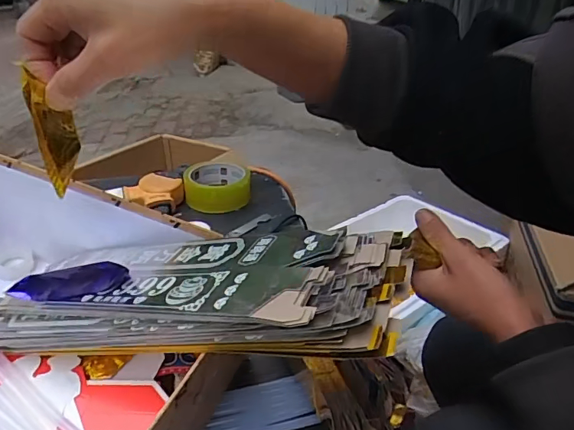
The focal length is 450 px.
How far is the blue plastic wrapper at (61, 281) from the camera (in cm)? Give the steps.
Endpoints: (7, 294), (129, 271)
Actual size ≈ 9.0 cm
Size in pixels = sqrt((129 - 7)^2 + (294 - 271)^2) = 124 px
Depth = focal length * actual size / size in pixels = 450 * 9.0 / 124 = 32.7 cm
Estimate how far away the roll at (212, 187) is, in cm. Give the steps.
Endpoints: (184, 187), (250, 187)
Actual size ≈ 9.7 cm
Size in pixels = 250 - 184 = 66 px
Depth = focal length * actual size / size in pixels = 450 * 9.7 / 66 = 66.1 cm
